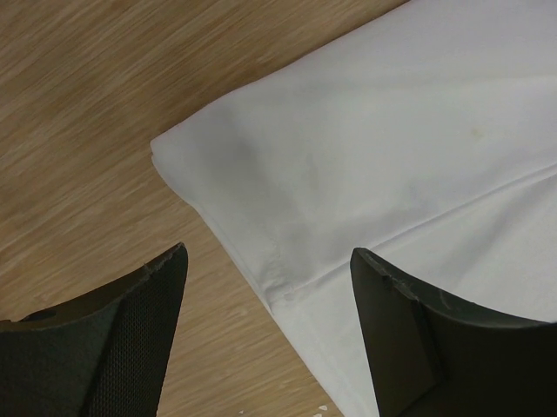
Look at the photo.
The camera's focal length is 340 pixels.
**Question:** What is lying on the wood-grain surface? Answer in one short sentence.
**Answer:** A white cloth is lying on the wood-grain surface.

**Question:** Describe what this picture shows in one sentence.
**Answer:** Two dark gripper fingers are open above a white piece of fabric spread on a brown wood-grain surface.

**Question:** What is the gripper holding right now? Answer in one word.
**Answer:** Nothing

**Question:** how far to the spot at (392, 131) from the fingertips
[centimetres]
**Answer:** 8.9 cm

